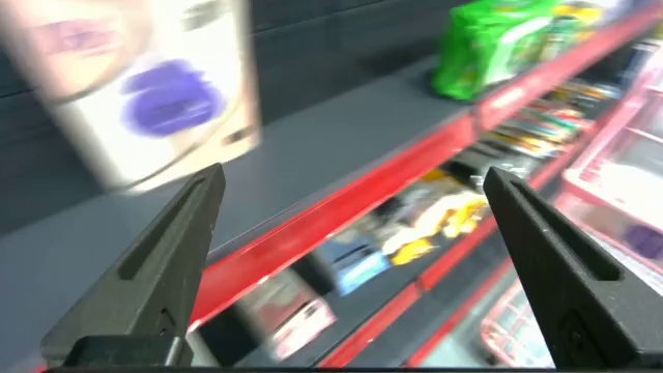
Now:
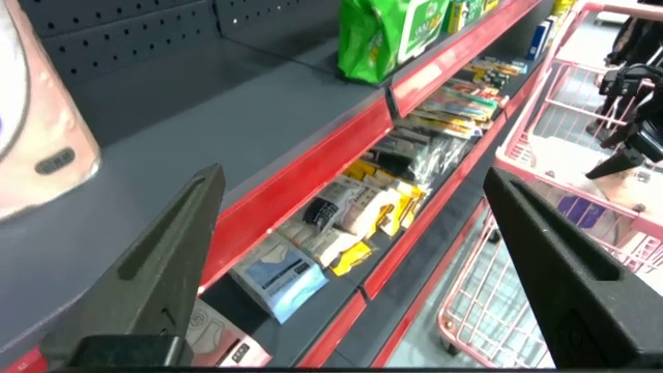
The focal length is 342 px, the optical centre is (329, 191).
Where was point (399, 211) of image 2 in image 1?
[462, 217]
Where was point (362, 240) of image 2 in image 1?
[424, 237]
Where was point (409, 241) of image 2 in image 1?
[466, 247]
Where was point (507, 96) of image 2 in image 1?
[591, 121]
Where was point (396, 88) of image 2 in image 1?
[482, 107]
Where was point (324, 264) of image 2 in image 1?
[386, 252]
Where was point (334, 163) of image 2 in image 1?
[424, 163]
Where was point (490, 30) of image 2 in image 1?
[580, 60]
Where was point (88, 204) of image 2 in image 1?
[248, 168]
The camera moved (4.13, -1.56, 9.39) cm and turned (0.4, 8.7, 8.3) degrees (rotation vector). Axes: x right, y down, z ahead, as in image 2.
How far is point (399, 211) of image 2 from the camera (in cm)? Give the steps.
In image 1: (462, 217)
Lens distortion: small
With the camera's turn undone = (462, 217) rotated by (-0.4, -8.7, -8.3) degrees = (408, 203)
Disparity in x = 408 − 399 = 9 px, too small to triangulate
Depth by eye ≈ 76.9 cm
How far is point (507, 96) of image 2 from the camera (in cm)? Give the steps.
In image 1: (591, 121)
Lens distortion: small
With the camera's turn undone = (591, 121) rotated by (-0.4, -8.7, -8.3) degrees = (505, 100)
Disparity in y = 100 − 96 = 4 px, too small to triangulate
Depth by eye ≈ 117.4 cm
